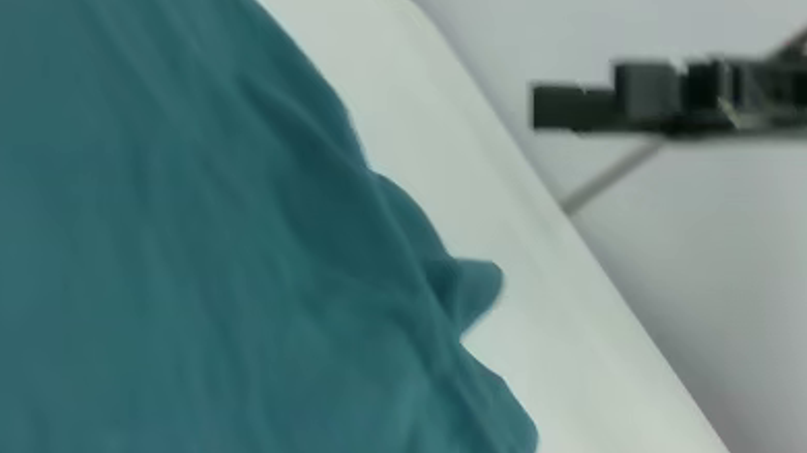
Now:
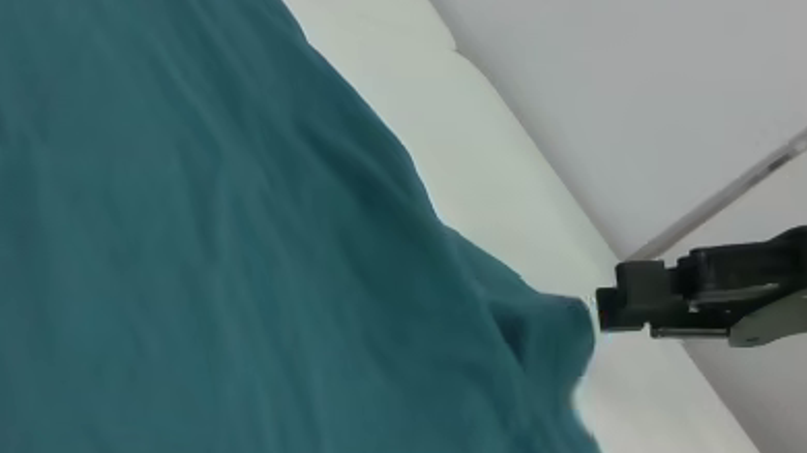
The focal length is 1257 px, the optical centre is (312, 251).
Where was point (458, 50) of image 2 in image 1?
out of view
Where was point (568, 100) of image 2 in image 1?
[513, 41]
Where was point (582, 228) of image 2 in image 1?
[524, 168]
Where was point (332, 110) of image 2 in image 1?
[271, 63]
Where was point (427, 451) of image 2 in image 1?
[352, 396]
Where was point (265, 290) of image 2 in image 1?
[199, 246]
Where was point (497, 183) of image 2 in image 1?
[440, 126]
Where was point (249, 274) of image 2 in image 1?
[183, 230]
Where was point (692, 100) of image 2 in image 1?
[632, 43]
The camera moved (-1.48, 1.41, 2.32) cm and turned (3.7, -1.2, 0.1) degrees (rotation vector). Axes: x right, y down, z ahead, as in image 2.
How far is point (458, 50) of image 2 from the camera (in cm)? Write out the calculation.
In image 1: out of view, so can't triangulate
Estimated depth ≈ 88.9 cm
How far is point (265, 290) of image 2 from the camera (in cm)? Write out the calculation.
In image 1: (199, 246)
Lens distortion: small
Corrected for the turn = (199, 246) rotated by (-3.7, 1.2, -0.1) degrees = (225, 327)
Disparity in x = 225 - 265 = -40 px
Pixels from centre = 225 - 312 = -87 px
Depth = (focal length · move right - pixels from centre · move ahead) / disparity = (1257 · (-1.48) - (-87) · 2.32) / (-40) = (-1860.36 - (-201.84)) / (-40) = -1658.52 / (-40) = 41.5 cm
